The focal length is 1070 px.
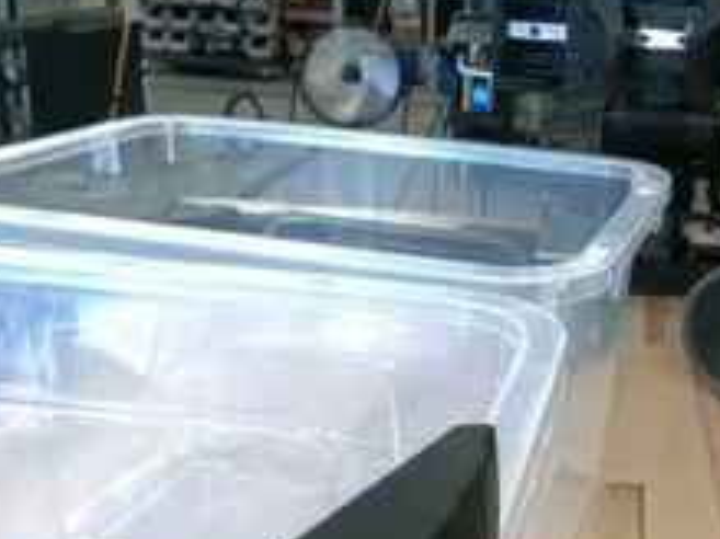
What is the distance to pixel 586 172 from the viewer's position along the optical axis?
1.425 feet

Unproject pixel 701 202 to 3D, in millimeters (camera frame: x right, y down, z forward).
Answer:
(216, -43, 653)

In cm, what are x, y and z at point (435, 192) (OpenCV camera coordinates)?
(3.4, -3.3, 46.4)

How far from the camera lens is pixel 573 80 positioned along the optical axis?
1.997 ft

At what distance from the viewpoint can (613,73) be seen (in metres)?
0.599

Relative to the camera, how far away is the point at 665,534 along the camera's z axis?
388 mm

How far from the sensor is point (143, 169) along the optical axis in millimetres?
484

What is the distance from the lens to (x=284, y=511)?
0.347m

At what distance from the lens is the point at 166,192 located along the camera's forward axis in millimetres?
494

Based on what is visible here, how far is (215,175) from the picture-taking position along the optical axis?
500 mm

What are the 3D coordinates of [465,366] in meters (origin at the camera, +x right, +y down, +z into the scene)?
(0.030, 0.027, 0.297)

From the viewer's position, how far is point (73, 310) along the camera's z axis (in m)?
0.347
